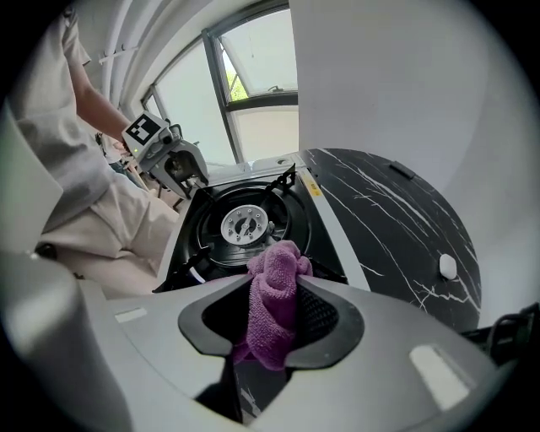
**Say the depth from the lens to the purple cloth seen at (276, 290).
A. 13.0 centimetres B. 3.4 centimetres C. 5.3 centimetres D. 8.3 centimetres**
D

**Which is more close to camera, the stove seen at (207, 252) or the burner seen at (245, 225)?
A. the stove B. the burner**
A

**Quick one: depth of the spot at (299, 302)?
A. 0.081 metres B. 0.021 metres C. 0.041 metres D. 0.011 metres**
A

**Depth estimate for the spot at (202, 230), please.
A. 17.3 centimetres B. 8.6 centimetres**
A

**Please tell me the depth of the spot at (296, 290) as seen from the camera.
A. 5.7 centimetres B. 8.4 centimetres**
B

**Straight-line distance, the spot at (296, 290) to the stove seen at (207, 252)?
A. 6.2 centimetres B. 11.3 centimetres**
B

